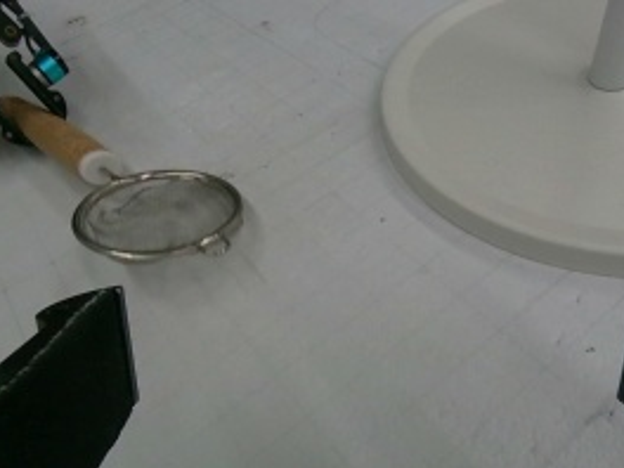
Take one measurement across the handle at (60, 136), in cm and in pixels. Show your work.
True size ~ 2.0 cm
Edges: (48, 155), (69, 124)
Apparent size = sqrt((69 - 48)**2 + (155 - 124)**2) = 37 px
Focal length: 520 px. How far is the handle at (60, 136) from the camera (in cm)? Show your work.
Distance = focal length * true size / apparent size = 520 * 2.0 / 37 = 28.1 cm
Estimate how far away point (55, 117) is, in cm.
27.5
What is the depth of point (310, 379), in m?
0.18
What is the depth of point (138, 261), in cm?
21.5
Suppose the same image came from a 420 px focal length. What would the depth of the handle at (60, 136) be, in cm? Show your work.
Distance = focal length * true size / apparent size = 420 * 2.0 / 37 = 22.7 cm
